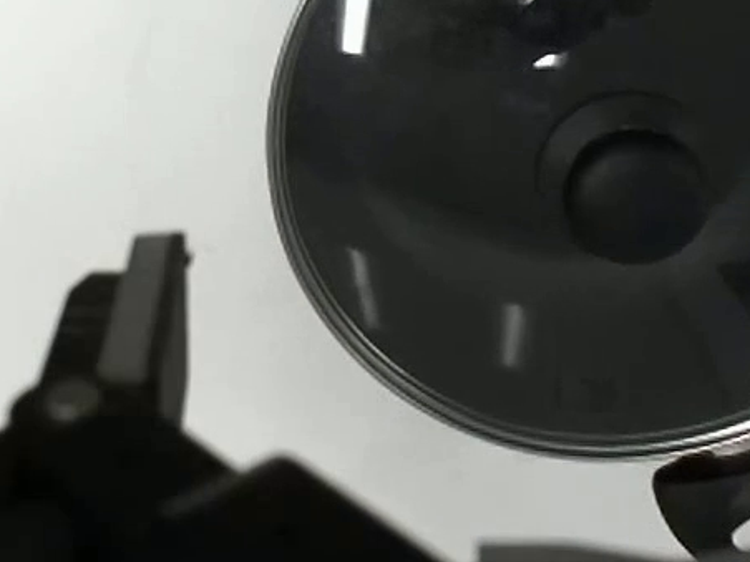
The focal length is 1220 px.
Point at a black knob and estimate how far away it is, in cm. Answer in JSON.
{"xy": [634, 184], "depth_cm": 37.9}
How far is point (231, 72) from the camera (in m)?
0.57
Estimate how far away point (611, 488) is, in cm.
61.0
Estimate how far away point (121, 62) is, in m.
0.57
